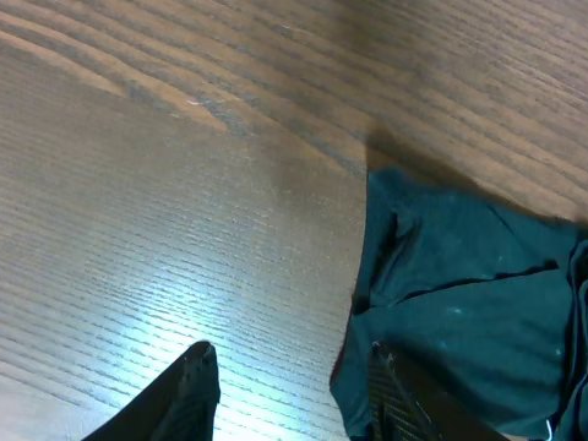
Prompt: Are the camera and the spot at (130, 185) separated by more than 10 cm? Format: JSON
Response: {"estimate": true}

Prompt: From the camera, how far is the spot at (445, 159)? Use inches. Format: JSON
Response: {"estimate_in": 9.5}

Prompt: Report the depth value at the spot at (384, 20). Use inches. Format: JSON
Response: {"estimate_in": 9.2}

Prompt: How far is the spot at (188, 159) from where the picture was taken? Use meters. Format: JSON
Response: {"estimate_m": 0.229}

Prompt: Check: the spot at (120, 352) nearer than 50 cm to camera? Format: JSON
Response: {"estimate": true}

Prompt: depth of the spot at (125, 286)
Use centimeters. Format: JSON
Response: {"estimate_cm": 23.0}

